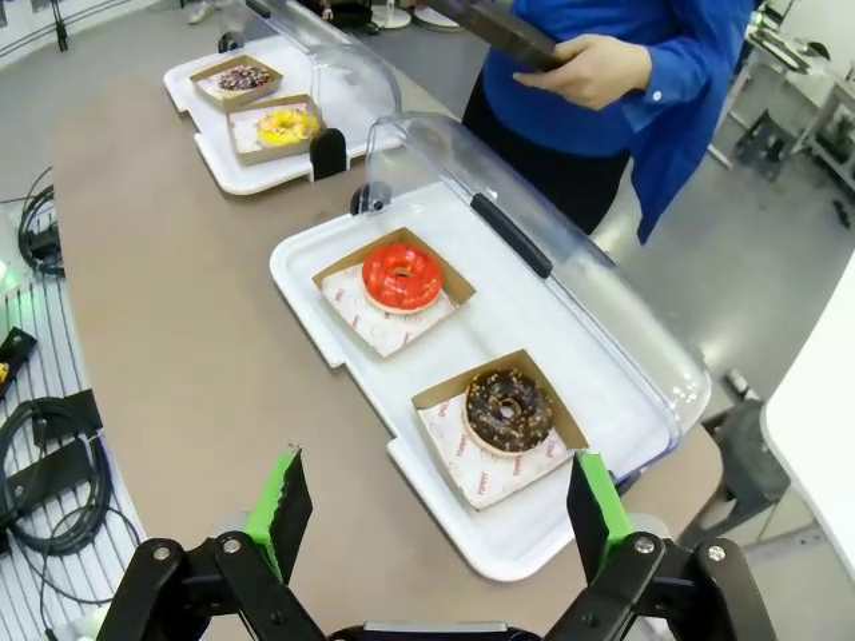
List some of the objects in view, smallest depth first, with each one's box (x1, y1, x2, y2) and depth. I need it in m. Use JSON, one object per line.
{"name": "cardboard food tray", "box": [411, 350, 588, 510], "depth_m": 0.459}
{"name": "chocolate donut", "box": [465, 369, 553, 455], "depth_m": 0.482}
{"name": "cardboard food tray", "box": [313, 227, 476, 357], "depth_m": 0.535}
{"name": "red donut", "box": [362, 243, 442, 314], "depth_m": 0.540}
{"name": "white tray with clear lid", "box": [270, 114, 709, 581], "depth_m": 0.621}
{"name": "cardboard food tray", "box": [226, 95, 326, 166], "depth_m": 0.643}
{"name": "white tray with clear lid", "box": [164, 0, 401, 195], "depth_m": 0.660}
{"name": "yellow donut", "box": [258, 110, 319, 147], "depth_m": 0.672}
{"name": "cardboard food tray", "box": [190, 55, 283, 111], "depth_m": 0.720}
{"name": "chocolate donut", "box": [218, 65, 271, 91], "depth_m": 0.744}
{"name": "black stool", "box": [680, 399, 790, 548], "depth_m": 1.069}
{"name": "black stool", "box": [736, 111, 798, 182], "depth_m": 2.699}

